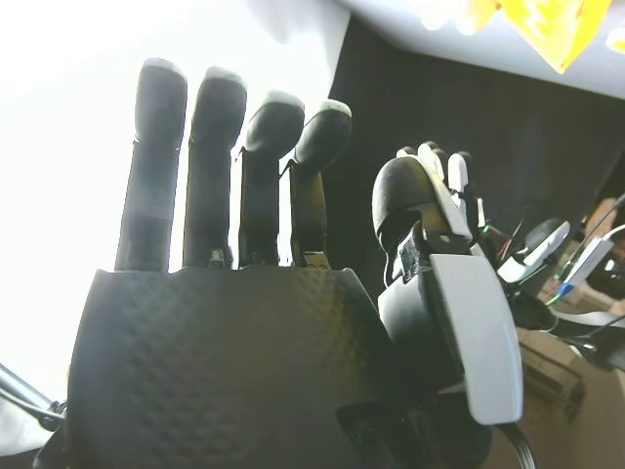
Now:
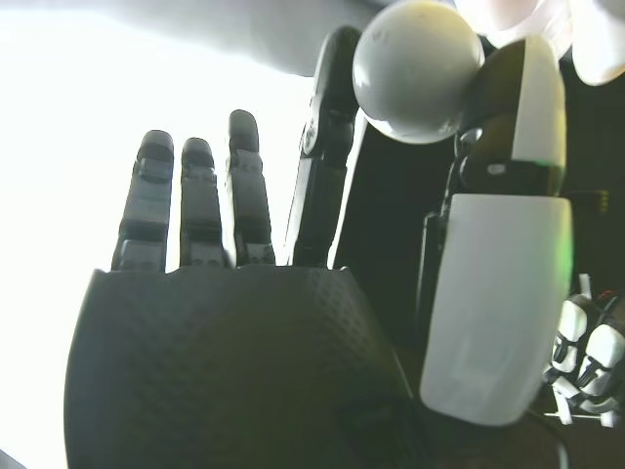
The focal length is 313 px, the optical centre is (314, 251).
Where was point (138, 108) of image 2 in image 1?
[139, 31]
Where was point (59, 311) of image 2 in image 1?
[39, 186]
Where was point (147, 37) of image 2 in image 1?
out of view
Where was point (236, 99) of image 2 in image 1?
[219, 47]
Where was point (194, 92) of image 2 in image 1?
[186, 31]
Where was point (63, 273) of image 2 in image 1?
[50, 153]
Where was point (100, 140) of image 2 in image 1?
[104, 47]
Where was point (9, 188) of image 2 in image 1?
[19, 65]
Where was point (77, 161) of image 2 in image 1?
[82, 60]
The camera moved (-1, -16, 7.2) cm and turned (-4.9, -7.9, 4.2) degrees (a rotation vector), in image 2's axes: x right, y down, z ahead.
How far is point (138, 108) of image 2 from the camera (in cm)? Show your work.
Same point in image 1: (139, 31)
Lens distortion: too large to triangulate
Estimated depth ≈ 33.7 cm
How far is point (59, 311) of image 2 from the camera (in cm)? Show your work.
Same point in image 1: (39, 186)
Lens distortion: too large to triangulate
Estimated depth ≈ 34.2 cm
